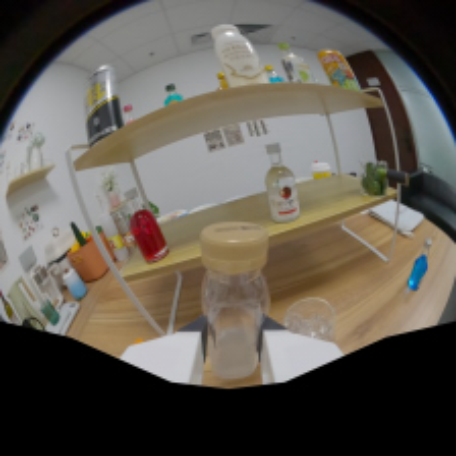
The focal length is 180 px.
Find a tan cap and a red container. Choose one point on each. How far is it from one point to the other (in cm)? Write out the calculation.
Tan cap: at (229, 247), depth: about 7.7 cm
Red container: at (145, 229), depth: about 20.4 cm
Offset in the image plane: about 10.3 cm
Depth offset = 20.4 - 7.7 = 12.7 cm
Total distance = sqrt(offset in the image plane^2 + depth offset^2) = sqrt(10.3^2 + 12.7^2) = 16.4 cm
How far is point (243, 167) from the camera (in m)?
1.939
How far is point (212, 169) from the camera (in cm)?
192.1
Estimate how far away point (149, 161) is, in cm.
180.7
